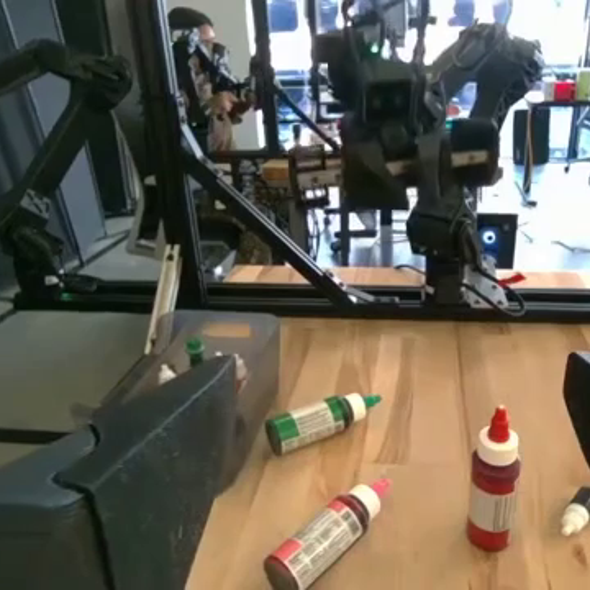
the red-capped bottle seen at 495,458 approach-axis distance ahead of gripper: 0.207 meters.
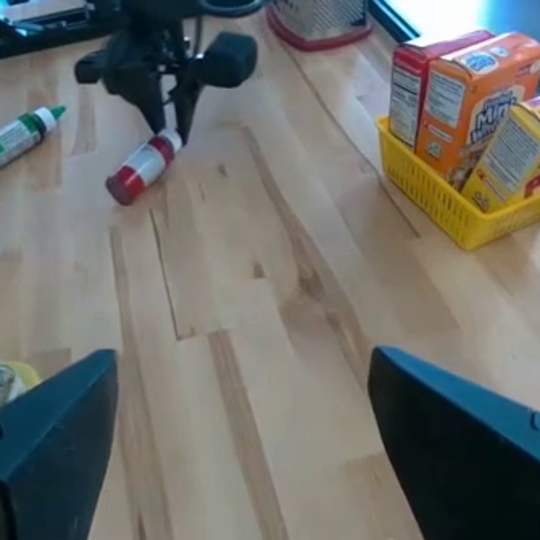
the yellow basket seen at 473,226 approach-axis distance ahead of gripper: 0.320 meters.
